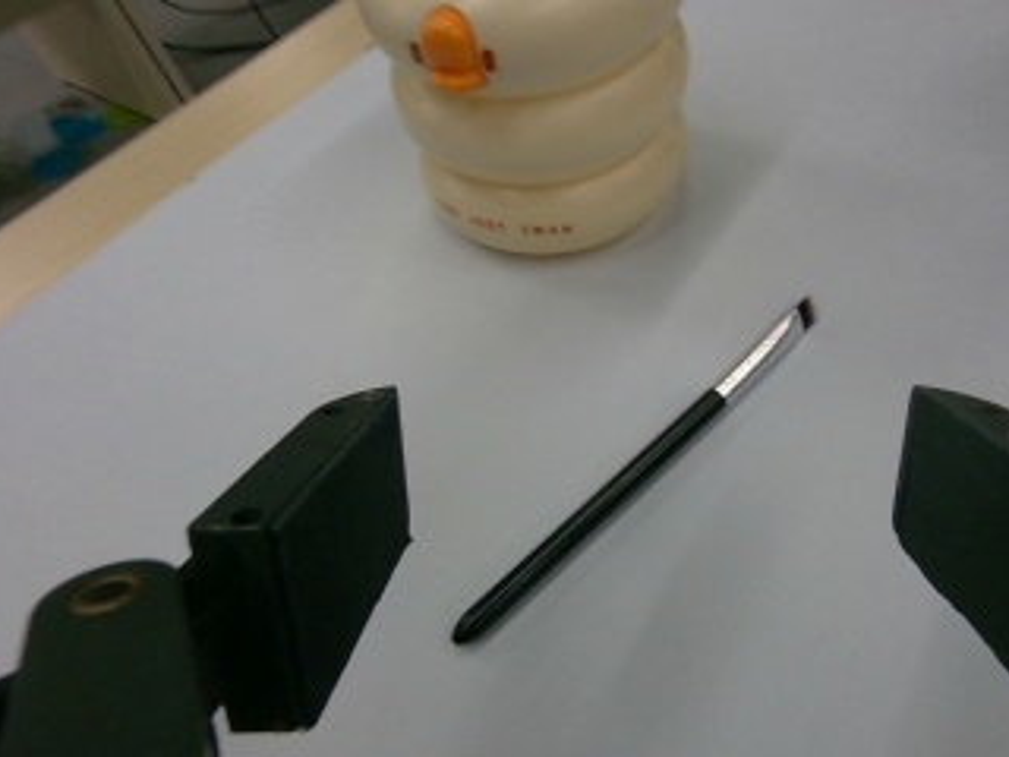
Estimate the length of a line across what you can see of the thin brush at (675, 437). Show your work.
True size ≈ 15.2 cm
Opposite edges: (455, 642), (811, 311)
Size in pixels = √((811 - 455)² + (642 - 311)²) = 486 px
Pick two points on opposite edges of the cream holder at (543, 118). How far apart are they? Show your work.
True size ≈ 9.8 cm
Opposite edges: (408, 127), (685, 127)
Size in pixels = 685 - 408 = 277 px
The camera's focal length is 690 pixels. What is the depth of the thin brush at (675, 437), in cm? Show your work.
Distance = focal length × true size / size in pixels = 690 × 15.2 / 486 = 21.6 cm
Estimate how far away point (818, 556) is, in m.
0.18
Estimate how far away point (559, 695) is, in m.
0.17
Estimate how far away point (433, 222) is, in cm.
27.8
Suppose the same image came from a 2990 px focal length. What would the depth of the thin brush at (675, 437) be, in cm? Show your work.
Distance = focal length × true size / size in pixels = 2990 × 15.2 / 486 = 93.5 cm
